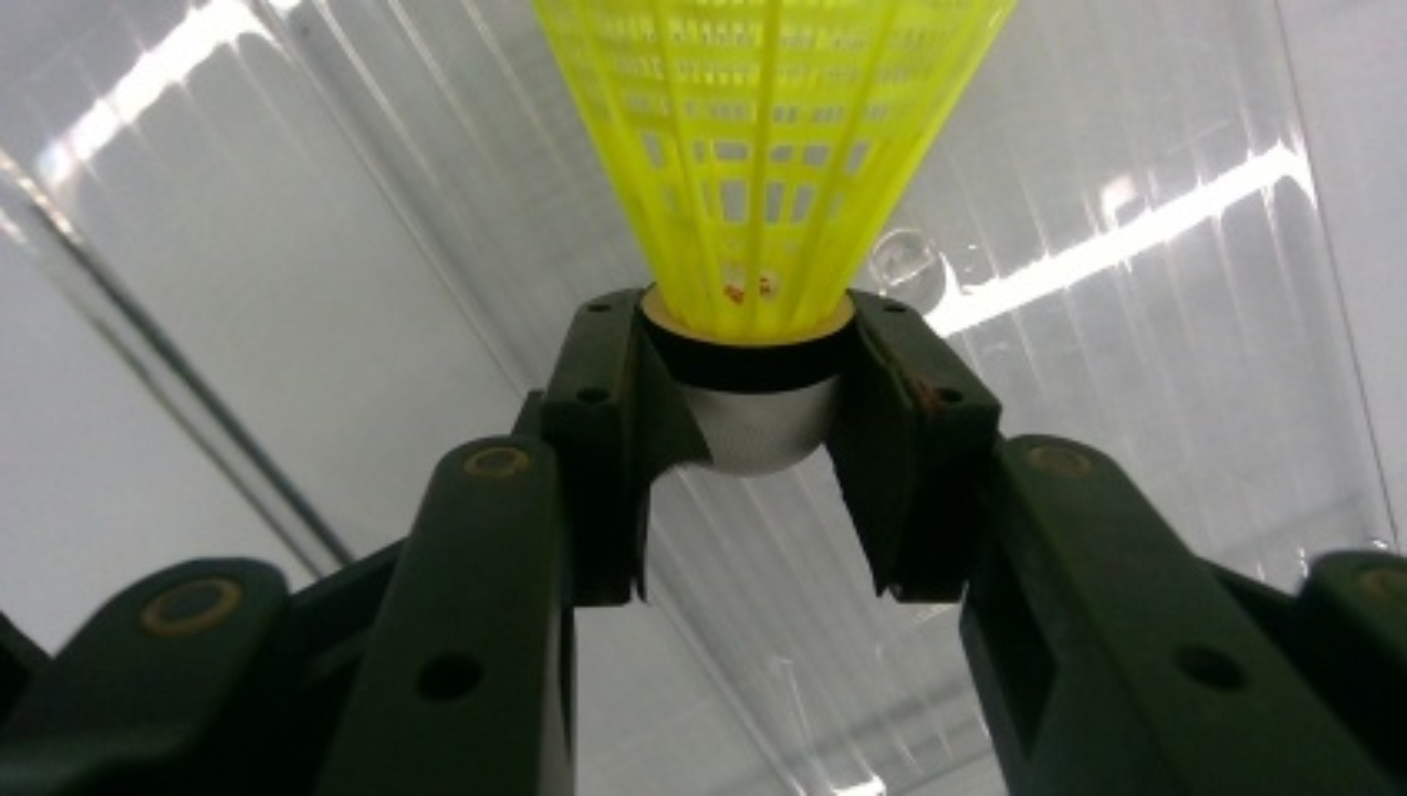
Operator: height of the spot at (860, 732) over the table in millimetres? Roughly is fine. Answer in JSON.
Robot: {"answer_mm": 0}
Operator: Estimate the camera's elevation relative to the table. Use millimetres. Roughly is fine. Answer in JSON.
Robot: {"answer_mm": 135}
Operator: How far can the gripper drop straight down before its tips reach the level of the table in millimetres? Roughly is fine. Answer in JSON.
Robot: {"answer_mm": 31}
